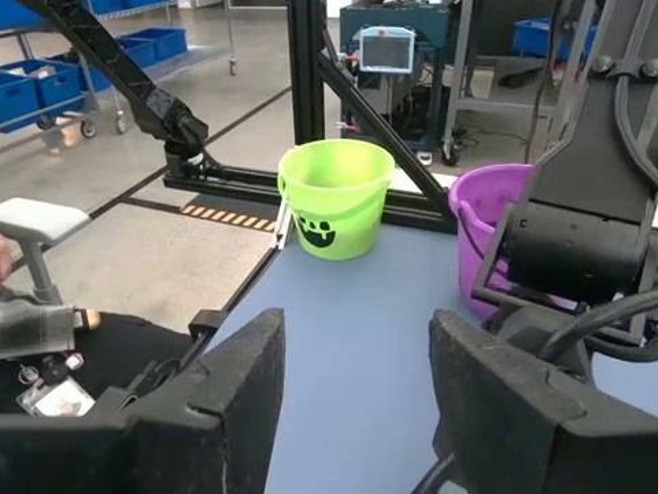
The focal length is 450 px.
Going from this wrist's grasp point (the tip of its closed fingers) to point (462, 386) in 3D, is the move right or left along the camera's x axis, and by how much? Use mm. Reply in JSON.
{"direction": "right", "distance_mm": 18}

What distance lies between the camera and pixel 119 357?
69.8cm

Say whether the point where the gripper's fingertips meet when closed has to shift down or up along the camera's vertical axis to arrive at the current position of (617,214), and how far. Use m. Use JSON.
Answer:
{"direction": "up", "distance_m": 0.036}

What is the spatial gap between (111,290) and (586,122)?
1934mm

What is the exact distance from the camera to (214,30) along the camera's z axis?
5.102 metres

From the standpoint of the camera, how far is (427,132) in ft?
9.320

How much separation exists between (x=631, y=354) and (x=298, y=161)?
465 mm

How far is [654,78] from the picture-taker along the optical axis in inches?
9.62

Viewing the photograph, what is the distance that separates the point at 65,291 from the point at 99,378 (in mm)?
1395

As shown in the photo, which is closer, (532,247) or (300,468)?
(532,247)

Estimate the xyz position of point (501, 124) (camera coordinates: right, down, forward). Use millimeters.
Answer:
(1245, -889, 3231)

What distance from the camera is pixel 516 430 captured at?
0.069m

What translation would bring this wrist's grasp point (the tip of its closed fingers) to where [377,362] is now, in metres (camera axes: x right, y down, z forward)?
(0.041, 0.098, 0.341)

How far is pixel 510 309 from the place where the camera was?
0.222m

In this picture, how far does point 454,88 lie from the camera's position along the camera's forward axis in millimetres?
2571

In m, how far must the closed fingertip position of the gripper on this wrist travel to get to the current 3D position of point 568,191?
0.186

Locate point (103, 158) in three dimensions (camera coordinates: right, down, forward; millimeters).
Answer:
(-1543, -605, 2986)

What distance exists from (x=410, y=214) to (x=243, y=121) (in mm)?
3061

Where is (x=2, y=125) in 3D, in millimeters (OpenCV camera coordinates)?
(-2063, -766, 2726)

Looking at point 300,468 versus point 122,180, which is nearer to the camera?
point 300,468

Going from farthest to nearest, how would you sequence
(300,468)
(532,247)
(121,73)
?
(121,73) > (300,468) > (532,247)

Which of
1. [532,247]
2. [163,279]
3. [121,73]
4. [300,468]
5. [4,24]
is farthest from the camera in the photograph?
[4,24]

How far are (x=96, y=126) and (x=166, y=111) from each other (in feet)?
10.700

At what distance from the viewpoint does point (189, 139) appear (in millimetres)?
703

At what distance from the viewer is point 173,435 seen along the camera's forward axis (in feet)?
0.134

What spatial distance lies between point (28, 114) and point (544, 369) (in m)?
3.575

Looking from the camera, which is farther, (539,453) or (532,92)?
(532,92)
